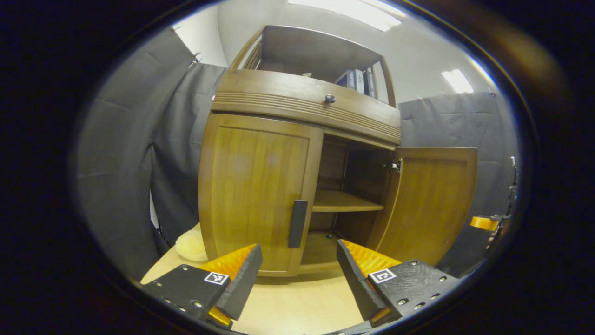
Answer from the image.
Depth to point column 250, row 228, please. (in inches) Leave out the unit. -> 10.9
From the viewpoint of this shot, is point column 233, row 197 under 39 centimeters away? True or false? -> True.
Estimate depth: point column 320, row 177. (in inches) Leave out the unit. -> 23.8
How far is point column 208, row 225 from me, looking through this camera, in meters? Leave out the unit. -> 0.259
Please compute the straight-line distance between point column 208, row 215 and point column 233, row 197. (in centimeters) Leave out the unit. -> 8.0
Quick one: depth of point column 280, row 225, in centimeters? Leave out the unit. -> 29.0
